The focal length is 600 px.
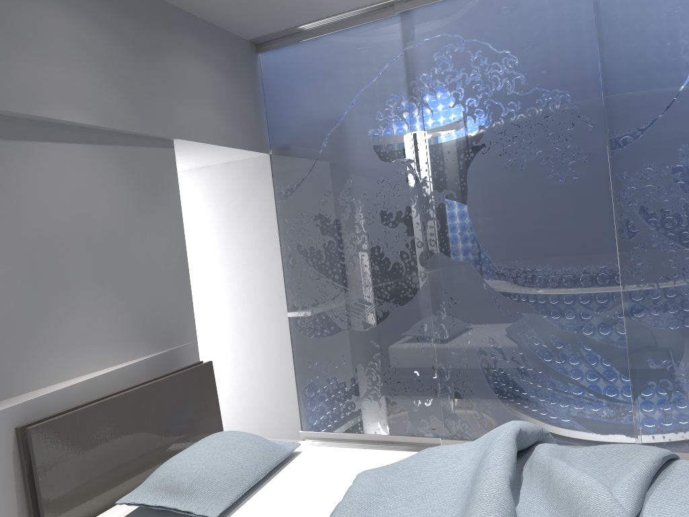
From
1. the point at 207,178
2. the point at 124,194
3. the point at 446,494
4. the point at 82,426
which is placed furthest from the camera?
the point at 207,178

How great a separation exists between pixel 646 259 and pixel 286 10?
8.06ft

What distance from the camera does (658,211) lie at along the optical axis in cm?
305

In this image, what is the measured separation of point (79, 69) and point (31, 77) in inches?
10.7

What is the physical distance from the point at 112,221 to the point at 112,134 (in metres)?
0.42

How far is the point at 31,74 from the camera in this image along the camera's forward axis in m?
2.42

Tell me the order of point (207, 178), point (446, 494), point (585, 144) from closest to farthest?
point (446, 494) → point (585, 144) → point (207, 178)

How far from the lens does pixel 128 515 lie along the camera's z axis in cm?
224

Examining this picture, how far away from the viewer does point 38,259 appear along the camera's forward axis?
2.44m

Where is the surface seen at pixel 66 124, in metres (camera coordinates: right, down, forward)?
(-1.22, -0.59, 2.62)

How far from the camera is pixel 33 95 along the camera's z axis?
7.94 feet

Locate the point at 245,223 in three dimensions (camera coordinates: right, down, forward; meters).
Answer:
(-0.70, -0.25, 4.24)

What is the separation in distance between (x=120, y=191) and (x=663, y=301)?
2.78m

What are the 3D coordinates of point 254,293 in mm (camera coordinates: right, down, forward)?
(-644, 252, 4249)

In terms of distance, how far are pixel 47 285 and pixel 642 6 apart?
3112 millimetres

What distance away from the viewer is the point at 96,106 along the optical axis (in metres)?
2.72

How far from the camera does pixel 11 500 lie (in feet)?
6.91

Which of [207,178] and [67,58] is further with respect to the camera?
[207,178]

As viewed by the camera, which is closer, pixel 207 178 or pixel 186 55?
pixel 186 55

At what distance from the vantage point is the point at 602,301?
3224 mm

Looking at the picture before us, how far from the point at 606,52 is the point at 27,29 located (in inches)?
108

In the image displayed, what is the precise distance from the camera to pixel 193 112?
3.37m

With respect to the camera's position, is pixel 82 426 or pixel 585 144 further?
pixel 585 144
